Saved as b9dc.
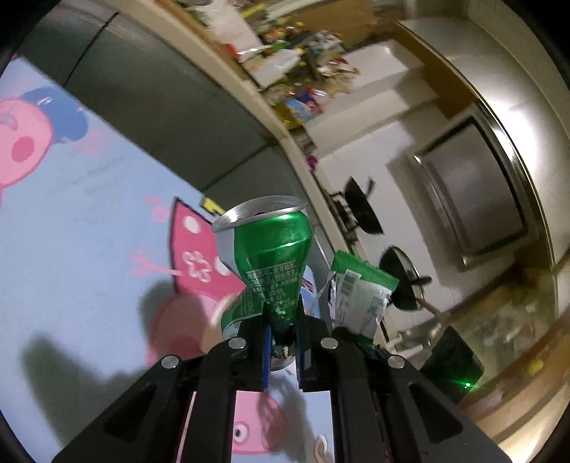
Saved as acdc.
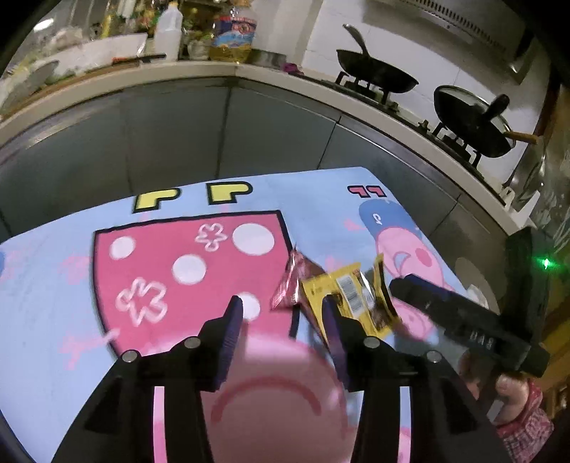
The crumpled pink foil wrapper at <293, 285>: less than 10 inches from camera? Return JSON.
{"result": true}
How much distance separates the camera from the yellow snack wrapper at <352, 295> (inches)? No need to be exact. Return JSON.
{"result_in": 7}
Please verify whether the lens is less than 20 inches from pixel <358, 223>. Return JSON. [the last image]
{"result": true}
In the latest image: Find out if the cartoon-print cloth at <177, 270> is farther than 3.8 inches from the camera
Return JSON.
{"result": true}
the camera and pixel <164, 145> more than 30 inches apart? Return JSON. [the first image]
{"result": false}
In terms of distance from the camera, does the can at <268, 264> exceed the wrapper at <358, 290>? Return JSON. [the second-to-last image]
{"result": false}
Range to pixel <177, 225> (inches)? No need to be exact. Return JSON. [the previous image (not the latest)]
{"result_in": 10}
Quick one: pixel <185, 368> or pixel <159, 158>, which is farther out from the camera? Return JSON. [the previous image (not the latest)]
{"result": "pixel <159, 158>"}
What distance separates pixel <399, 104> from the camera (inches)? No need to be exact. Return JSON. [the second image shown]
{"result_in": 29}
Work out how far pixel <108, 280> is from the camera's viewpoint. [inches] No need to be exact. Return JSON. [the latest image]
{"result_in": 6}
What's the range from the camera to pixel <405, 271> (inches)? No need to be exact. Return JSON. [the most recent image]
{"result_in": 10}
